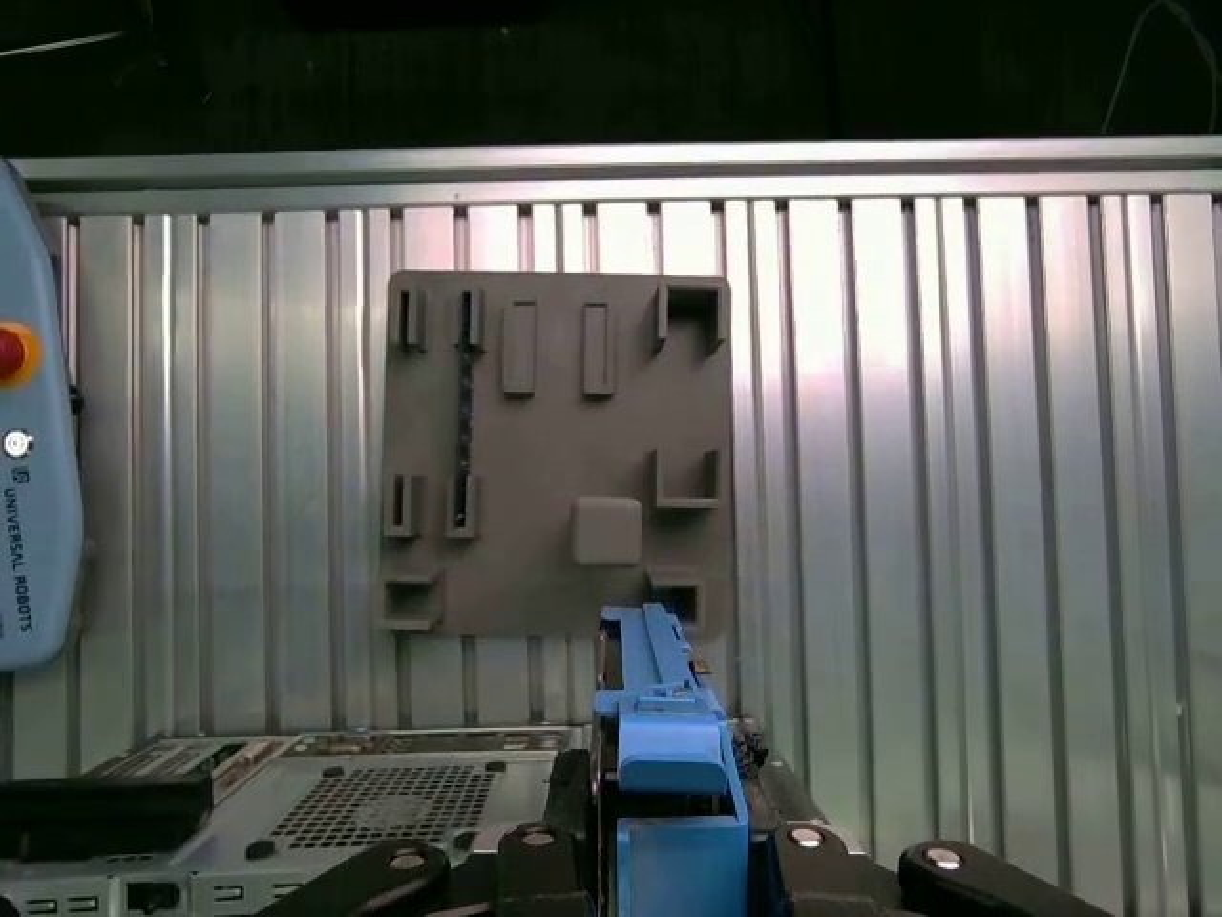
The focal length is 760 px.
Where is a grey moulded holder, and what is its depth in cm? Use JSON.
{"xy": [554, 440], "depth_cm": 44.7}
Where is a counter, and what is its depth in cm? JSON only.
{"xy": [917, 480], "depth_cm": 46.2}
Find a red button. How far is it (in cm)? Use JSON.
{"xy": [14, 354], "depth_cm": 40.3}
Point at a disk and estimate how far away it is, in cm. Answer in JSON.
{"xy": [661, 715], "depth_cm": 13.8}
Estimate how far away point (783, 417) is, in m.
0.462
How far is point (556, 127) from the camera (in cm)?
127.6
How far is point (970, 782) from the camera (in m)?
0.458
